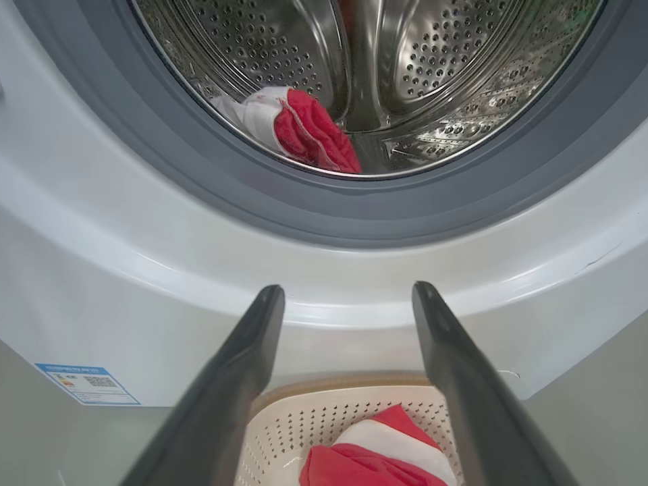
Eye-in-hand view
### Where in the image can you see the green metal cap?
I don't see any green metal cap in this image.

### Is pixel (48, 148) more in the foreground than pixel (200, 341)? Return a boolean.
True

### Estimate how far from the lens pixel (221, 130) is. A rough figure will do.
Depth: 23 centimetres.

### Can you tell me whether pixel (577, 47) or the drum near (440, 82) is closer to the camera?
Pixel (577, 47) is in front.

